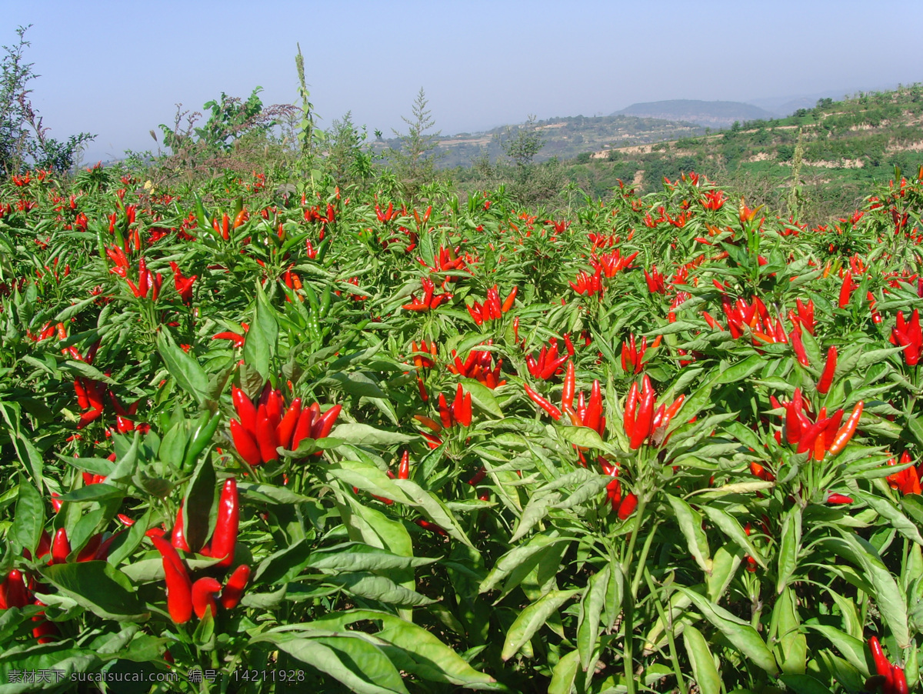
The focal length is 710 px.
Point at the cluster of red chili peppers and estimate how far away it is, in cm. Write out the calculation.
Location: (206, 584)
Endpoints: (181, 623), (234, 479)
Span in the image = √((234 − 181)² + (623 − 479)²) = 153 px
True span ≈ 9.3 cm
Distance from the camera = focal length × true span ÷ span in the image = 710 × 9.3 ÷ 153 = 43.2 cm
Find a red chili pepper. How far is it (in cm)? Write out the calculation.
Location: (226, 525)
Endpoints: (221, 568), (231, 477)
Span in the image = √((231 − 221)² + (568 − 477)²) = 92 px
True span ≈ 5.5 cm
Distance from the camera = focal length × true span ÷ span in the image = 710 × 5.5 ÷ 92 = 42.4 cm
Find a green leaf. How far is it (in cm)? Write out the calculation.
Location: (361, 558)
Endpoints: (309, 558), (435, 560)
Span in the image = √((435 − 309)² + (560 − 558)²) = 126 px
True span ≈ 8.1 cm
Distance from the camera = focal length × true span ÷ span in the image = 710 × 8.1 ÷ 126 = 45.6 cm
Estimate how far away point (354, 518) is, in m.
0.521
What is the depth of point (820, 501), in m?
0.584
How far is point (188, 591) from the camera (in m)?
0.426
